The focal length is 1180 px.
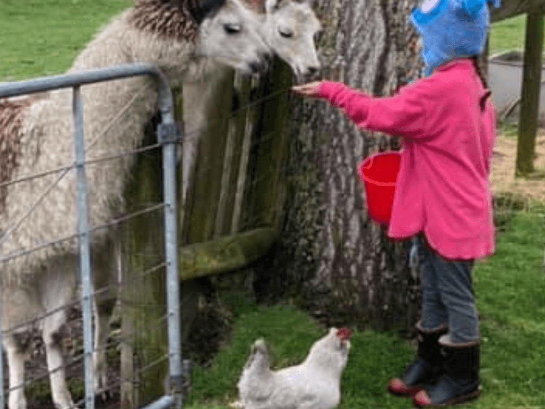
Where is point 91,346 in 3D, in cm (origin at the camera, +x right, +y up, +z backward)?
(-67, -53, -436)

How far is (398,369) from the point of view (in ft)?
16.3

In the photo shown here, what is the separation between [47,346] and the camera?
494cm

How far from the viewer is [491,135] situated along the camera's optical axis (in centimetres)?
463

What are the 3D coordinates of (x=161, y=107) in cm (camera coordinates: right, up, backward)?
(-43, 37, -450)

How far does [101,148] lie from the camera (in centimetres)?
471

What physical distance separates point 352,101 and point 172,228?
0.87 meters

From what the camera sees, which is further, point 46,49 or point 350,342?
point 46,49

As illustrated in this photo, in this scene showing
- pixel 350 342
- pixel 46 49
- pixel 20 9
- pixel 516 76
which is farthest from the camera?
pixel 20 9

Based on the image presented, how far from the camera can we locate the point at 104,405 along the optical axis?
5.14 meters

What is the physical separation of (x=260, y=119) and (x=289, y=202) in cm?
40

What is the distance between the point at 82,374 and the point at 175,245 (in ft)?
4.26

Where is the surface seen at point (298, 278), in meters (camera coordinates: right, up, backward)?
(0.12, -0.33, -5.28)

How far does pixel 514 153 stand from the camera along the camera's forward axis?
10.8 meters

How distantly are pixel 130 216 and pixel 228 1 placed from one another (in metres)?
0.97

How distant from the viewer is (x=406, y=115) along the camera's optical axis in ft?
14.2

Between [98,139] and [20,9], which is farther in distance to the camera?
[20,9]

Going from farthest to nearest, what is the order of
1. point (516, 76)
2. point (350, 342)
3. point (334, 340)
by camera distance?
point (516, 76) → point (350, 342) → point (334, 340)

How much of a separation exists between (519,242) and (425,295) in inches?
121

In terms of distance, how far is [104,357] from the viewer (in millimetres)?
5278

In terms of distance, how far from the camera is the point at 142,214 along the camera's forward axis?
4.61 meters

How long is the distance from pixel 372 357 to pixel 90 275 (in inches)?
52.9
